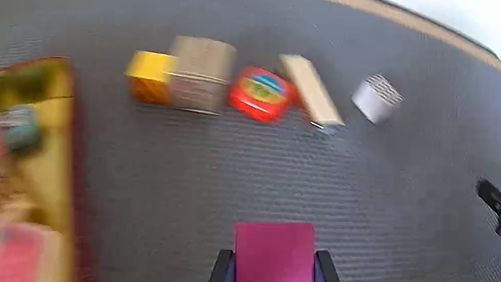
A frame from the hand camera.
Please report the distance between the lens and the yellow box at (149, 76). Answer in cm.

Approximately 21.9 centimeters

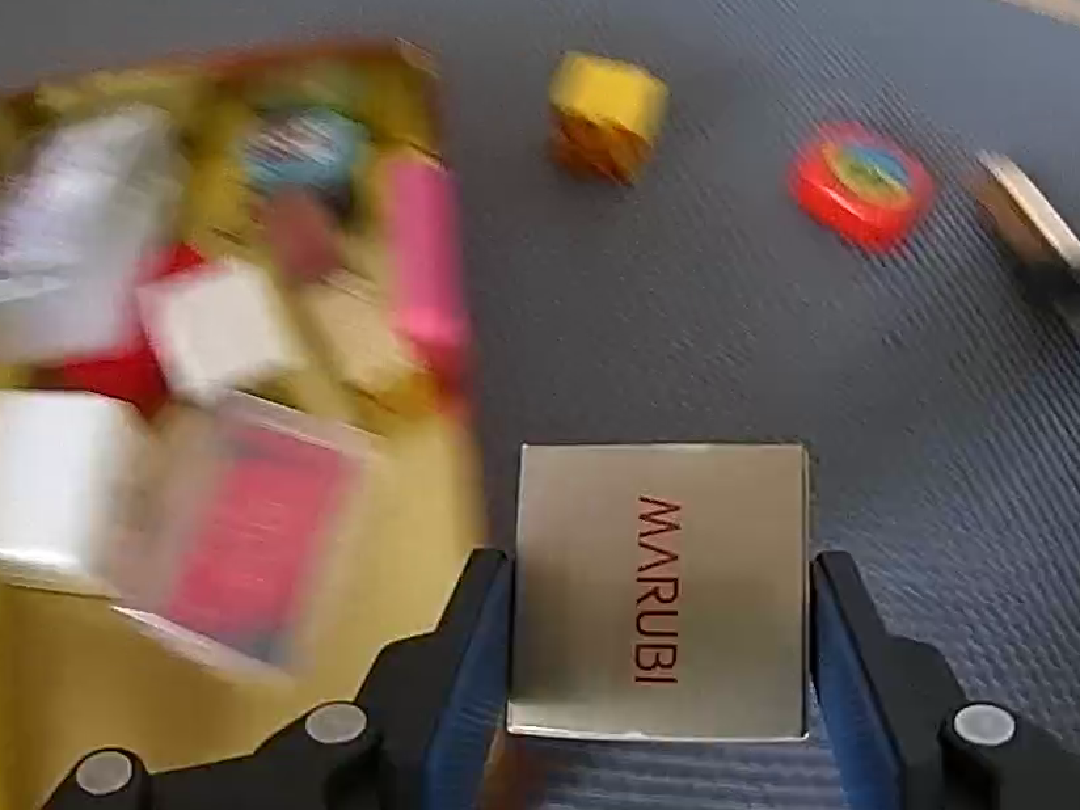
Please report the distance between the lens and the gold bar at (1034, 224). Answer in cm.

Approximately 28.5 centimeters

